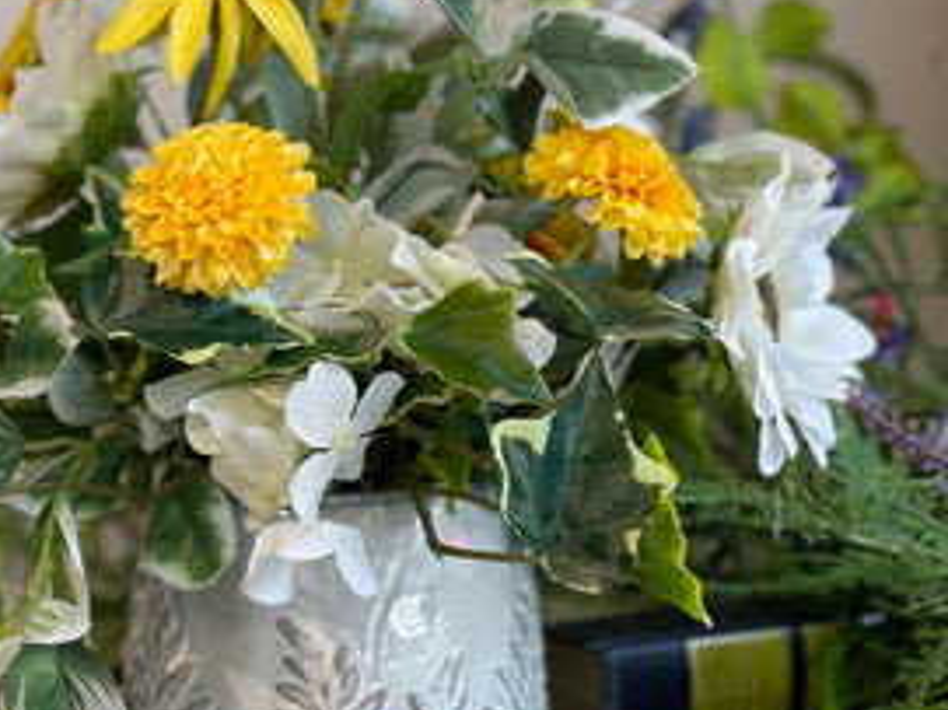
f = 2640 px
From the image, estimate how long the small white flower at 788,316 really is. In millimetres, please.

Approximately 88 millimetres.

